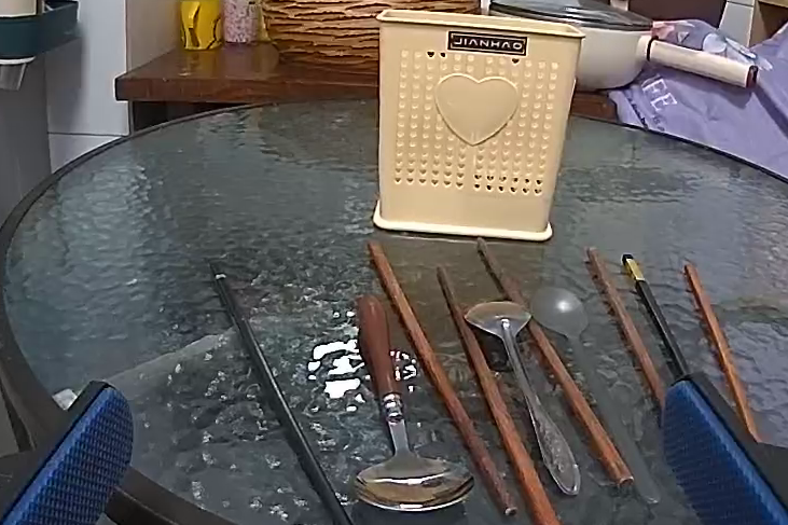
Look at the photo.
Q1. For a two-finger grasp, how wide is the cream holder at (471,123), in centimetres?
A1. 13.3 centimetres.

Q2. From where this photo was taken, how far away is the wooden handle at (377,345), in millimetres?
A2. 331 millimetres.

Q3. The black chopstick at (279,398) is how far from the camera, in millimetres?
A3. 299 millimetres.

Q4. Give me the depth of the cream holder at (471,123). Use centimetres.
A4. 46.0 centimetres.

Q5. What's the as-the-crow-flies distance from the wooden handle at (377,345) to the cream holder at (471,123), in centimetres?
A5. 19.0 centimetres.

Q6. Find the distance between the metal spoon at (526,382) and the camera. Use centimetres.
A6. 31.3 centimetres.

